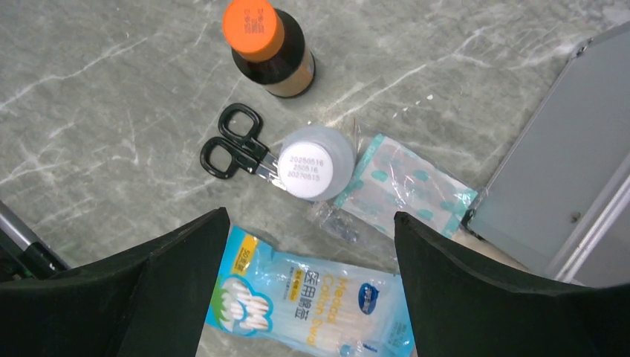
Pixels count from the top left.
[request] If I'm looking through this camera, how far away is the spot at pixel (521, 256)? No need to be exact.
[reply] 6in
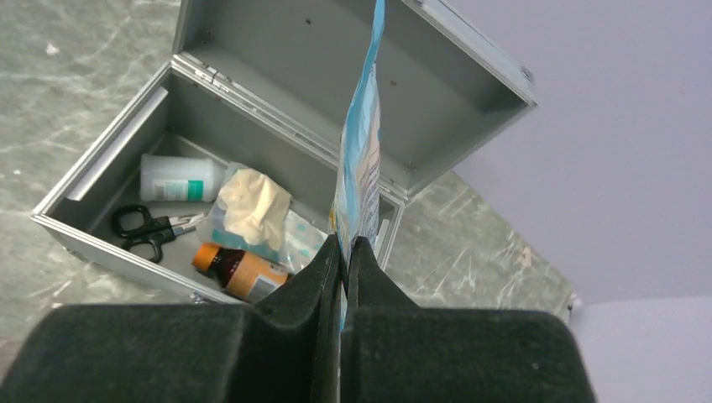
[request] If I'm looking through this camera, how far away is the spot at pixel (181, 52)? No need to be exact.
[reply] 12in
